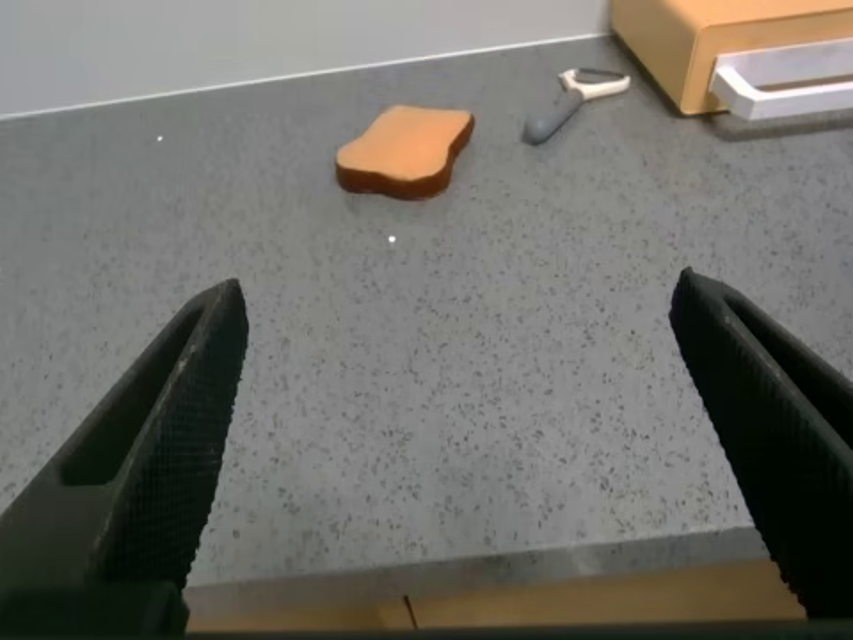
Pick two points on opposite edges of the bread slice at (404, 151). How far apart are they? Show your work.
Physical size ≈ 9.5 cm
Edges: (343, 146), (456, 157)
Size in pixels = √((456 − 343)² + (157 − 146)²) = 114 px
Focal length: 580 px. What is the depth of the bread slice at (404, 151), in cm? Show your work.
Distance from the camera = focal length × physical size ÷ size in pixels = 580 × 9.5 ÷ 114 = 48.3 cm
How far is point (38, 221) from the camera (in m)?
0.493
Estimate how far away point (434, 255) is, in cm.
40.3
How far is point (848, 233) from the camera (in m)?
0.375
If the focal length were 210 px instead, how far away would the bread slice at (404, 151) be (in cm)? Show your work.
Distance from the camera = focal length × physical size ÷ size in pixels = 210 × 9.5 ÷ 114 = 17.5 cm
